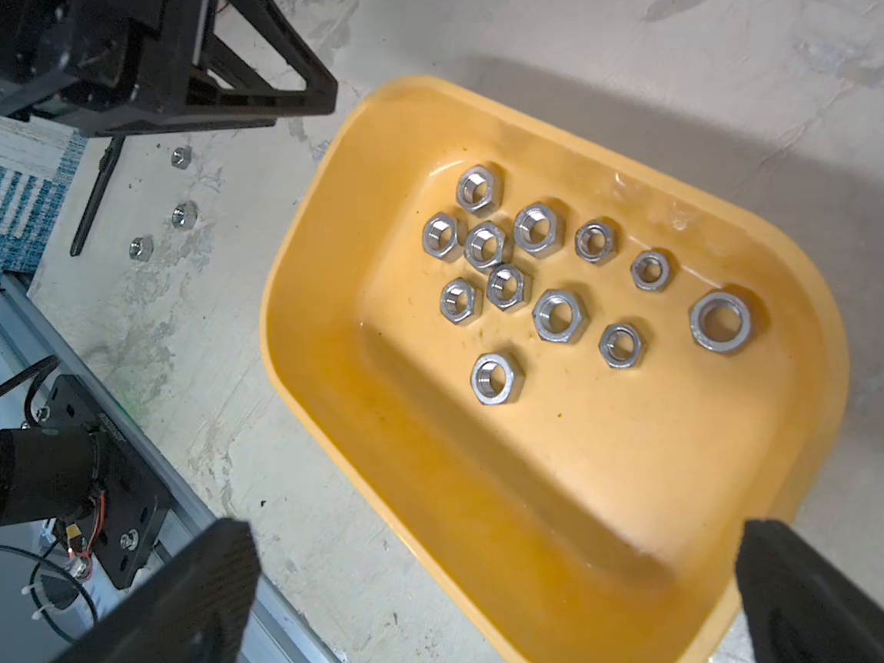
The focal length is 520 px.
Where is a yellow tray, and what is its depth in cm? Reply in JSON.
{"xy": [573, 501], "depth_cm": 24.2}
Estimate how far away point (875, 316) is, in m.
0.202
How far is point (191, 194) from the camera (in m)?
0.448
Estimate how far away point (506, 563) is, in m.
0.215
